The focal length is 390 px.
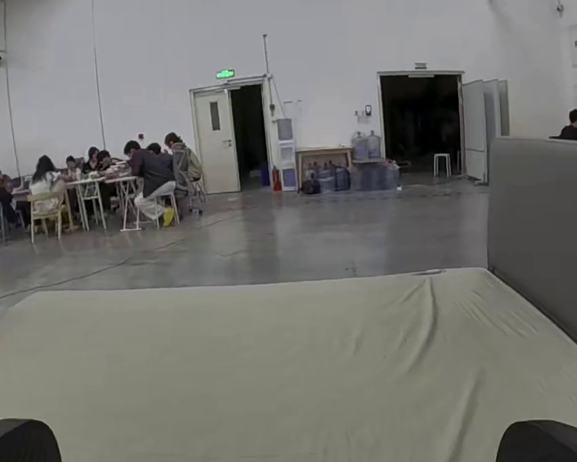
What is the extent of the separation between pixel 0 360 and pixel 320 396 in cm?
99.9

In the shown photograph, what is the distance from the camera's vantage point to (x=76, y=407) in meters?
0.772

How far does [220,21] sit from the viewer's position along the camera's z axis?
653.3cm

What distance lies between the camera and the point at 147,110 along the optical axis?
6.998 meters

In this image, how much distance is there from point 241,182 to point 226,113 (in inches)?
55.85

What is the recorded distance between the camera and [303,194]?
260.16 inches

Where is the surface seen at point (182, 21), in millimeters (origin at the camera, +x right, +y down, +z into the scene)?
(-2000, -4026, 6544)

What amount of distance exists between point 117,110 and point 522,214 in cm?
759.7

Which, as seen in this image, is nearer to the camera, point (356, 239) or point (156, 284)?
point (156, 284)

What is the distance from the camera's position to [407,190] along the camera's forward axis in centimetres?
626.4

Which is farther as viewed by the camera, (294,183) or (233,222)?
(294,183)

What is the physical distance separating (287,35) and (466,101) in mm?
3506

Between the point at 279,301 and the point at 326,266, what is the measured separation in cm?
188.0

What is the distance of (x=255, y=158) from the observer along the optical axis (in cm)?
747.6

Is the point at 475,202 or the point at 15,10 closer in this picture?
the point at 475,202

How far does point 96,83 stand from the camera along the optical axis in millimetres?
6867

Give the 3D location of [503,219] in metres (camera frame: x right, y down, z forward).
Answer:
(0.756, -0.042, 1.227)

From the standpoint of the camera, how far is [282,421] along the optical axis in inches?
28.71

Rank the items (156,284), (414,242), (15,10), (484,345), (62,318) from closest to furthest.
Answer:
(484,345)
(62,318)
(156,284)
(414,242)
(15,10)

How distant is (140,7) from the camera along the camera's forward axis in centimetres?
647.1

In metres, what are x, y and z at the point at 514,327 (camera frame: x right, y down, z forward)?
(0.638, 0.270, 0.953)

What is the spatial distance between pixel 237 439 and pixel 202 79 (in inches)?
280.63

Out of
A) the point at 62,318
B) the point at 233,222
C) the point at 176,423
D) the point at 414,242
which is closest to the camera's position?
the point at 176,423
